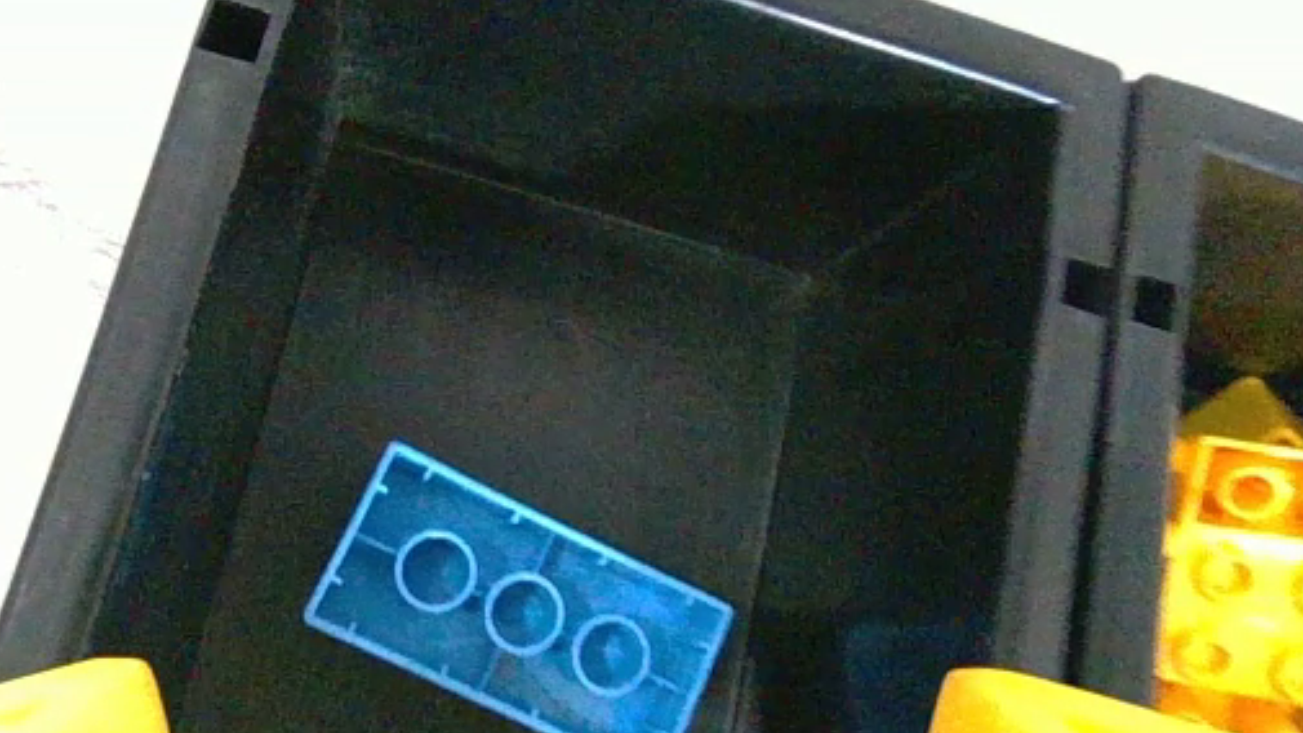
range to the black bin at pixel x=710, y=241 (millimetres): 204
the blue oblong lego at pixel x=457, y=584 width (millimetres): 31
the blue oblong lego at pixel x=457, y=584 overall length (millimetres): 65
